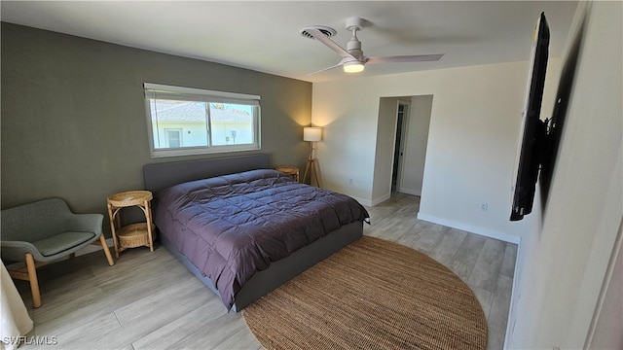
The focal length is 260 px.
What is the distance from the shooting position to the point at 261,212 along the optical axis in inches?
109

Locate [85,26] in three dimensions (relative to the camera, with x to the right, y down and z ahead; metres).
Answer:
(-2.10, -1.38, 2.41)

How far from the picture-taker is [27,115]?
98.3 inches

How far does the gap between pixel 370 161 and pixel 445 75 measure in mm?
1822

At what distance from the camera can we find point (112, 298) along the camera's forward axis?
2.29 meters

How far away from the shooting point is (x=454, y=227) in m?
4.04

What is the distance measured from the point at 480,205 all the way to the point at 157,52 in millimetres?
4857

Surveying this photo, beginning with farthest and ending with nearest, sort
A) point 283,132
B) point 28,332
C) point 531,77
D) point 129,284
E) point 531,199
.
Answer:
1. point 283,132
2. point 129,284
3. point 28,332
4. point 531,199
5. point 531,77

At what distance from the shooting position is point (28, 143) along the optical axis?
253cm

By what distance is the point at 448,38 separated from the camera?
8.21ft

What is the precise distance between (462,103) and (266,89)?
10.3ft

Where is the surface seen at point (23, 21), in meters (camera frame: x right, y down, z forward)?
(-2.56, -1.36, 2.31)

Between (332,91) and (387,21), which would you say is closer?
(387,21)

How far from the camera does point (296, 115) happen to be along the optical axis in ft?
17.3

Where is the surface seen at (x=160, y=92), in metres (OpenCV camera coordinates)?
(-1.97, -1.07, 3.37)

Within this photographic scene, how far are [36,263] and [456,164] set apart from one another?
4988mm

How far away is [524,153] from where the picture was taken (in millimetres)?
1120

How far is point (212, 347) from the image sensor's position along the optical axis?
1.85 m

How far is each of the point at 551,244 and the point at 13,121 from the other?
13.2 feet

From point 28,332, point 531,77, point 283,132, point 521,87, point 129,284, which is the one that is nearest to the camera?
point 531,77

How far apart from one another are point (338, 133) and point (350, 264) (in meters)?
2.96

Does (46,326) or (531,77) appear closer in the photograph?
(531,77)

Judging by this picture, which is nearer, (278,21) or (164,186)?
(278,21)
